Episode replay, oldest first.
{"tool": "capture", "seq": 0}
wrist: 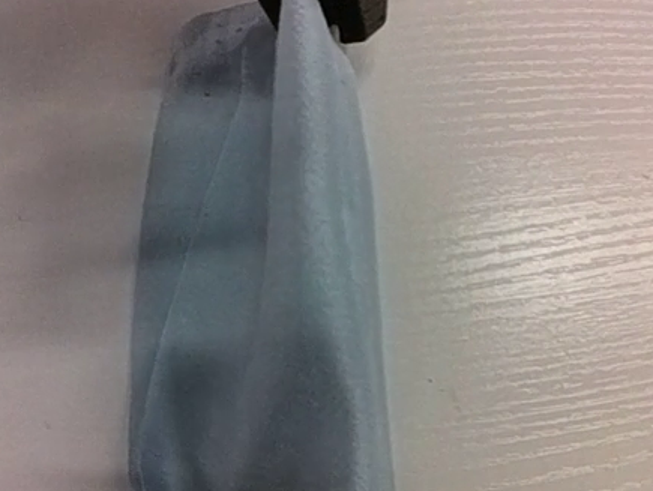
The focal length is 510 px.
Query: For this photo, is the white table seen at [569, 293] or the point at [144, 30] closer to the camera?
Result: the white table seen at [569, 293]
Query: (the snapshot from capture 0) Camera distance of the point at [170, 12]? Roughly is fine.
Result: 13 centimeters
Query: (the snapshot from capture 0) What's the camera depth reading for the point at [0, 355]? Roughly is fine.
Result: 12 centimeters
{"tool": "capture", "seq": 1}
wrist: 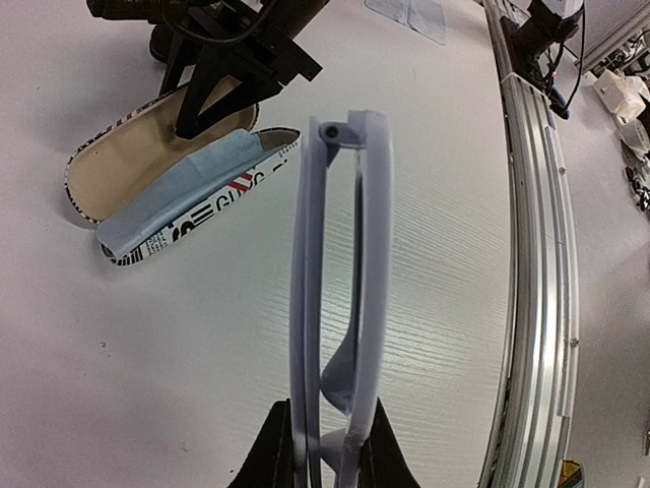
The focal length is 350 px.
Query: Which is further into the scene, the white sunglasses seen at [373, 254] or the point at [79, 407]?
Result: the point at [79, 407]
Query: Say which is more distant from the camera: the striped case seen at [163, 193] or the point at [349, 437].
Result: the striped case seen at [163, 193]
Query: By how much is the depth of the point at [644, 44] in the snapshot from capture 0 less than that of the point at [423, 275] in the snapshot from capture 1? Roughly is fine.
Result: 18 centimeters
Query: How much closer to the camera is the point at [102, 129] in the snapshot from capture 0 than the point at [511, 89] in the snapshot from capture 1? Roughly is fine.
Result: 32 centimeters
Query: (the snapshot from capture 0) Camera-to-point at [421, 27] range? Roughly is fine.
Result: 12 centimeters
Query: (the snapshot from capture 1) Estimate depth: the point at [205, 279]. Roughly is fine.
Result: 23 centimeters
